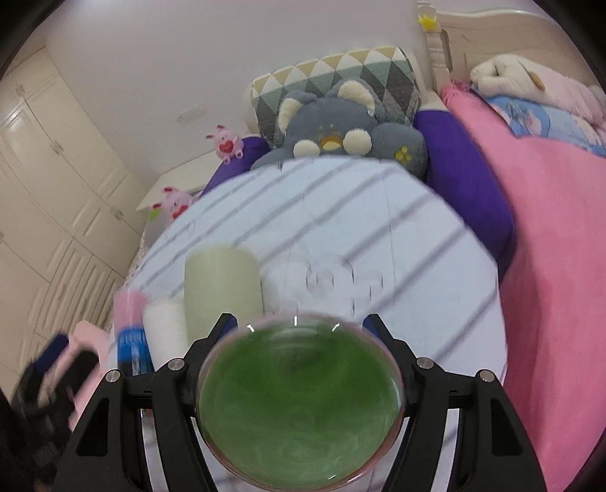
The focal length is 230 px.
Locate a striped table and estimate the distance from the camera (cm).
(378, 234), 22.5 centimetres
